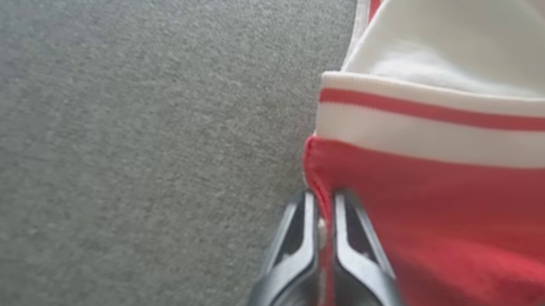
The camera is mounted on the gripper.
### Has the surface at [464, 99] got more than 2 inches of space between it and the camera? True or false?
True

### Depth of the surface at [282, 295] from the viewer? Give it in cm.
7.3 centimeters.

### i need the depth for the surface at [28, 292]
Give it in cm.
8.9 centimeters, roughly.

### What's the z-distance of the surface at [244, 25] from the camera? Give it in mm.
It's roughly 122 millimeters from the lens.

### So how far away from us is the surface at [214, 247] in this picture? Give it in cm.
It's 9.3 centimeters away.

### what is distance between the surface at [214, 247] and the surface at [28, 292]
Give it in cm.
My estimate is 3.7 centimeters.

